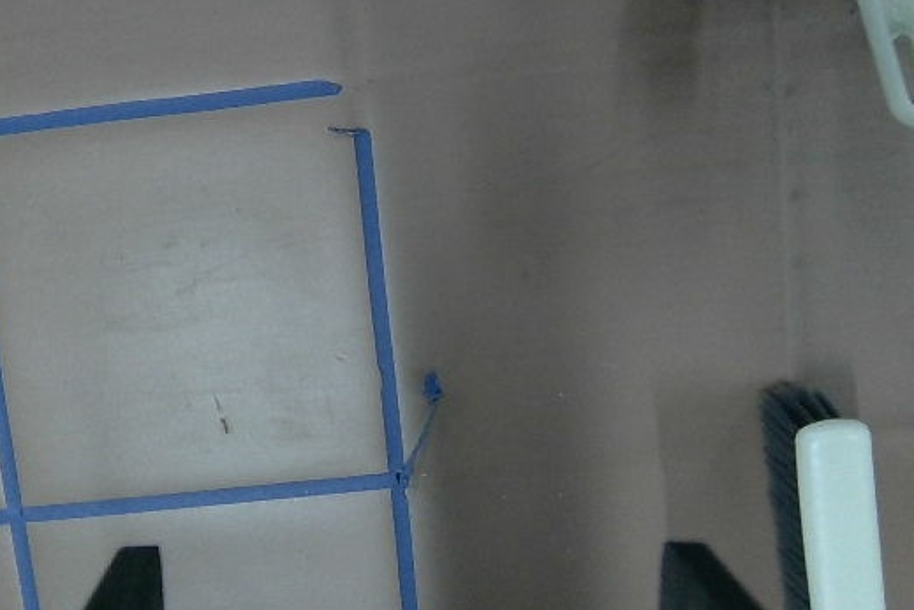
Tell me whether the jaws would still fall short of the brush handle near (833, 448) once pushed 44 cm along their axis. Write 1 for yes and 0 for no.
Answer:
0
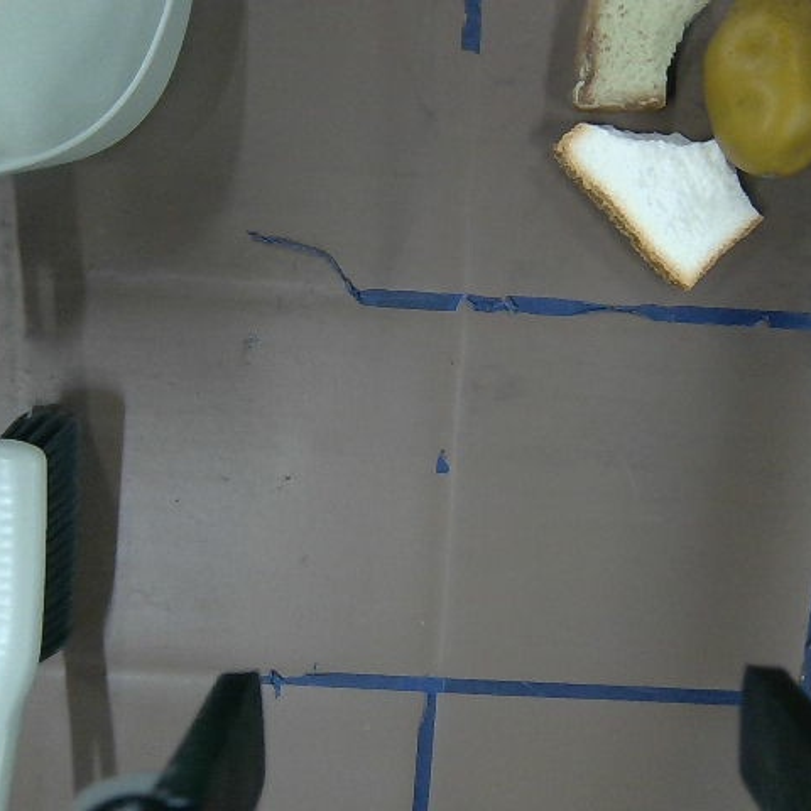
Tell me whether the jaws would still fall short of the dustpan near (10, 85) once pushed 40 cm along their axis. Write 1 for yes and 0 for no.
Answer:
0
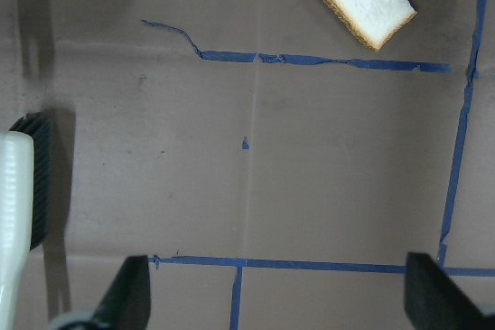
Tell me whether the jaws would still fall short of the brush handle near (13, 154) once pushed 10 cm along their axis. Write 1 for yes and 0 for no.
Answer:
1
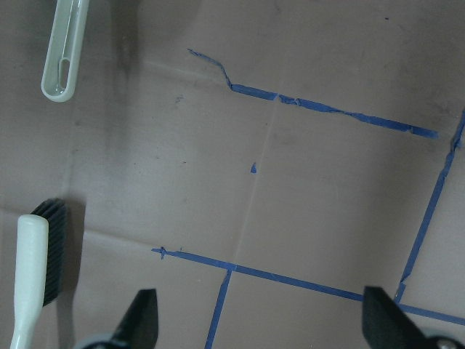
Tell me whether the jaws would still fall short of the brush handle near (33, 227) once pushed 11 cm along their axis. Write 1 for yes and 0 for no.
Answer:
1
